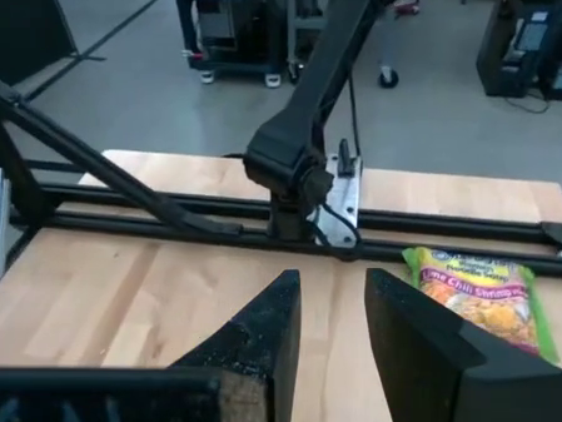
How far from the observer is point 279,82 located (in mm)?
2584

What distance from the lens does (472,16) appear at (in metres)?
3.33

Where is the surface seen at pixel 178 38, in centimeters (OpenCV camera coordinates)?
(-80.7, -136.3, 320.1)

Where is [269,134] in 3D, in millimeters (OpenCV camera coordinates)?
(-11, -81, 429)

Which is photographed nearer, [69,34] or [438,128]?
[438,128]

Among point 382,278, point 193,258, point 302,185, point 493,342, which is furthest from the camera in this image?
point 193,258

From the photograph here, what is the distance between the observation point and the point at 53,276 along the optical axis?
20.30 inches

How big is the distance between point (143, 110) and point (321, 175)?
2223mm

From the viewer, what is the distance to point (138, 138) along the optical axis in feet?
7.28

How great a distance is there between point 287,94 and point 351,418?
2316 millimetres

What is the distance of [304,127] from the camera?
423 mm

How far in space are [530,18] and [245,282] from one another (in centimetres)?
242.2

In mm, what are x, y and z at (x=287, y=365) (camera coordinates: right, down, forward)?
(1, 28, 73)

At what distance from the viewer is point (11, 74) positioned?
2.63 metres

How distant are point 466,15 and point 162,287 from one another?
376.8 cm

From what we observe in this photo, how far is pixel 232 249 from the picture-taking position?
53.5 centimetres

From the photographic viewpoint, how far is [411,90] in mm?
2498

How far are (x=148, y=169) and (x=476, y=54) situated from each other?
9.561 feet

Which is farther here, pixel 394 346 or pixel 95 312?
pixel 95 312

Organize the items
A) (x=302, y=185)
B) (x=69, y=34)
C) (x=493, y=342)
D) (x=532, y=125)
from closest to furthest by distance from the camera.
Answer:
1. (x=493, y=342)
2. (x=302, y=185)
3. (x=532, y=125)
4. (x=69, y=34)

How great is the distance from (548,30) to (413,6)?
1480mm

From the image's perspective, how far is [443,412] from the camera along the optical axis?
0.06 metres

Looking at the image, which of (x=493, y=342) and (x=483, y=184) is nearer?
(x=493, y=342)
